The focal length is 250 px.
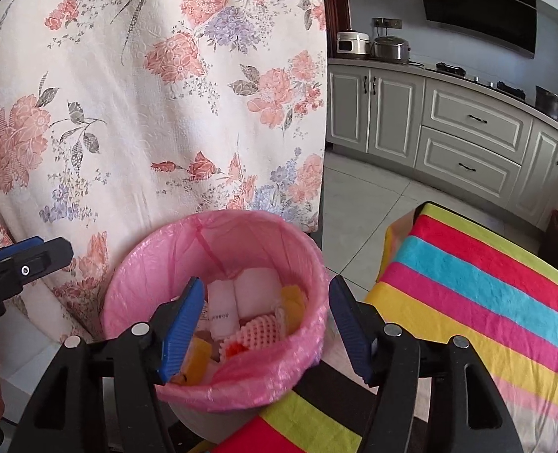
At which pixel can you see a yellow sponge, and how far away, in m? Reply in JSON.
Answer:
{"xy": [200, 357], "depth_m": 0.248}

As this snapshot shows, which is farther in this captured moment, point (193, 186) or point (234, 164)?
point (234, 164)

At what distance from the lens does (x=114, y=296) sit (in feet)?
0.732

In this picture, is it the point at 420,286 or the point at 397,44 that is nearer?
the point at 420,286

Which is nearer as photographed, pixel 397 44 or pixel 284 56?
pixel 284 56

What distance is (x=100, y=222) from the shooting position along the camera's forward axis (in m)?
0.262

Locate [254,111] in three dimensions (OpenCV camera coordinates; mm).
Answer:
(-40, -195, 381)

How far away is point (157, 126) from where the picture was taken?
0.878 ft

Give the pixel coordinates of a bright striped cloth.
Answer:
[483, 297]

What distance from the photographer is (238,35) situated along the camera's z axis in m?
0.288

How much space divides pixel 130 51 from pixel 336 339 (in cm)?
41.4

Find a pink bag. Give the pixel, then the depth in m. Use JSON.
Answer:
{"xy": [144, 249], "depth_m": 0.282}

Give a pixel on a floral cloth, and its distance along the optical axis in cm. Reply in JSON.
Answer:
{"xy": [144, 97], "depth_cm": 23.9}

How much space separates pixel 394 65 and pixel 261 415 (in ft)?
5.690

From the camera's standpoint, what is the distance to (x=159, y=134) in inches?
10.84

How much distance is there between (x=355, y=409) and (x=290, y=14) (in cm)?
58.9

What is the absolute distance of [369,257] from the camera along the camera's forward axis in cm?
112.7

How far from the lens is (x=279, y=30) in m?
0.330

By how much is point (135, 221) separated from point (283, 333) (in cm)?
25.6

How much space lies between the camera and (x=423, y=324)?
24.2 centimetres

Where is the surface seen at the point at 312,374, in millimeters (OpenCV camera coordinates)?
(37, 154, 221)
